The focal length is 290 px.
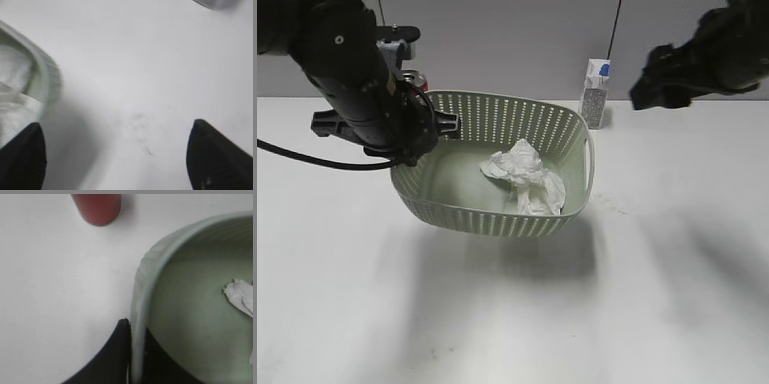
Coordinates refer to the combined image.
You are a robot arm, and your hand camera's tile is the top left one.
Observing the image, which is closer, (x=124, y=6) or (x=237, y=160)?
(x=237, y=160)

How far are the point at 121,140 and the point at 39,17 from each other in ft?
0.586

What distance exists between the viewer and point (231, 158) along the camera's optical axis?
0.297ft

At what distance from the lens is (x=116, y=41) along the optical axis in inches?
13.20

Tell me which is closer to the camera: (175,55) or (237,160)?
(237,160)

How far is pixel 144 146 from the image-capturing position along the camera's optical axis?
303 millimetres

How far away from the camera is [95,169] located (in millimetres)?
300

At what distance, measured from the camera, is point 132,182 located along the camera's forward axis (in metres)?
0.295

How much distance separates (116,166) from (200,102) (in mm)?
111

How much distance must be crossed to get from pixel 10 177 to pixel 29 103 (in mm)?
244

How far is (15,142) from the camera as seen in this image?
0.324ft

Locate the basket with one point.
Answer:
[46, 72]

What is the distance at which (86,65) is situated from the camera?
32.9 cm

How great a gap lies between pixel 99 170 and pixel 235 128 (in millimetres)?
147

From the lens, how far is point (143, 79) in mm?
321

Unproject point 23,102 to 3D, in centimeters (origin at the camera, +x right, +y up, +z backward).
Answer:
(-11.5, -0.8, -31.9)

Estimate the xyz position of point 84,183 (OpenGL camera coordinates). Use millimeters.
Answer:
(-43, -90, -297)
